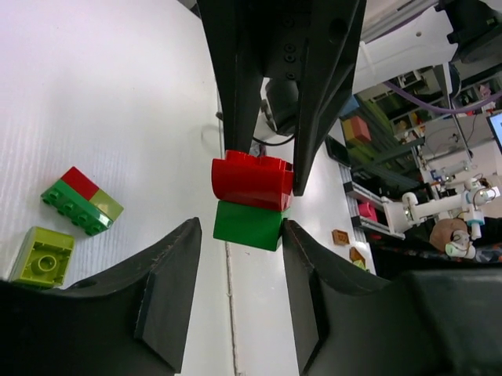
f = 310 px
**Measured horizontally, which is nearer the left border of the photo: the lime brick at <42, 260> or the red lego at <245, 179>?**
the lime brick

**Rotating the picture 90 degrees counterclockwise, which would sit farther left, the red lego at <245, 179> or the lime brick at <42, 260>?**
the red lego

**Is the lime brick at <42, 260>'s center x pixel coordinate greater than the red lego at <245, 179>'s?**
no

